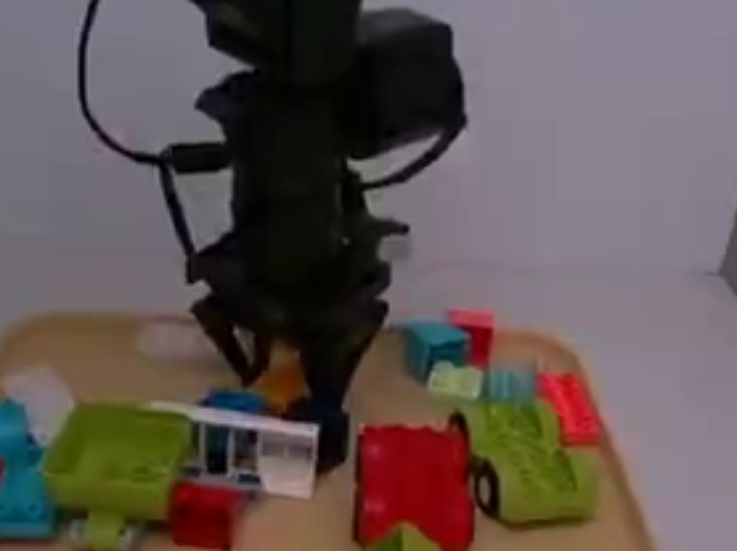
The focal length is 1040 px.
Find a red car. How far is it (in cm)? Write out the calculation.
Location: (409, 470)
Endpoints: (356, 492), (470, 492)
Apparent span = 470 − 356 = 114 px
Actual span ≈ 5.9 cm
Depth = focal length × actual span ÷ apparent span = 1040 × 5.9 ÷ 114 = 53.8 cm
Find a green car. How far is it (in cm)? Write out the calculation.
Location: (526, 478)
Endpoints: (473, 463), (592, 463)
Apparent span = 592 − 473 = 119 px
Actual span ≈ 6.6 cm
Depth = focal length × actual span ÷ apparent span = 1040 × 6.6 ÷ 119 = 57.7 cm
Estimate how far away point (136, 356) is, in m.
0.676
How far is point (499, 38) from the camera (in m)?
0.747
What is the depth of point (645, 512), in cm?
57.1
